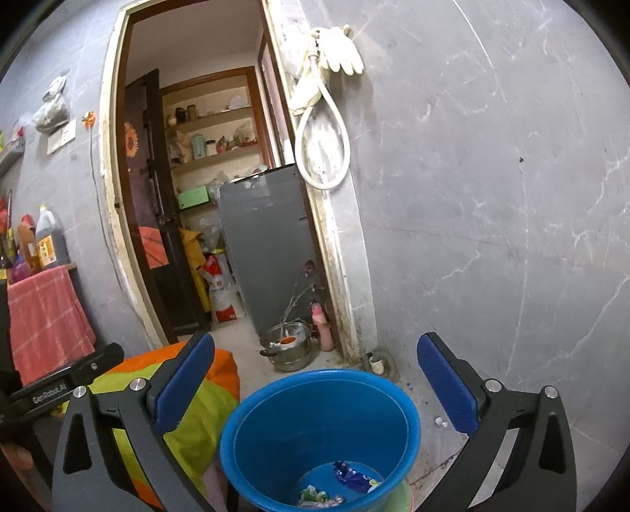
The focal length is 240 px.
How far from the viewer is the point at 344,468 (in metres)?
0.379

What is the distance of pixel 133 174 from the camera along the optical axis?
1.206 metres

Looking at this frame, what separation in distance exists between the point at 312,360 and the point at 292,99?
1.030 meters

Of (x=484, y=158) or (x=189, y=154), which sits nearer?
(x=484, y=158)

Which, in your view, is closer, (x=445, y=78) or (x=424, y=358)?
(x=424, y=358)

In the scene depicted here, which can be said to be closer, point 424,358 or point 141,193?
point 424,358

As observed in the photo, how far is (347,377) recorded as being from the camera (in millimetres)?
368

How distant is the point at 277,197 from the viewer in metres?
1.127

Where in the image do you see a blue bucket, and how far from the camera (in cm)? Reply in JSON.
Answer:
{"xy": [319, 429], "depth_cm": 39.0}

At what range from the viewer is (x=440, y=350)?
0.284 feet

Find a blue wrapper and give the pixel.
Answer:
(354, 477)

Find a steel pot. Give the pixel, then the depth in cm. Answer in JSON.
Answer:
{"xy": [288, 349], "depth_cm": 96.8}

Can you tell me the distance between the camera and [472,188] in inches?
14.08

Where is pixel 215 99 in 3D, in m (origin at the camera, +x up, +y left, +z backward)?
(1.497, 0.888, -1.711)

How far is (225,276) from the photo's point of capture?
162.5 cm

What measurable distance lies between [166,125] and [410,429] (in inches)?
93.44

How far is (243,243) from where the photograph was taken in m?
1.110

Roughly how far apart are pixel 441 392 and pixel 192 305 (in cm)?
167.4

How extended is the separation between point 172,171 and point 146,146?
0.511 meters

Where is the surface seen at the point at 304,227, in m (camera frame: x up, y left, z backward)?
(0.173, 0.042, -1.188)
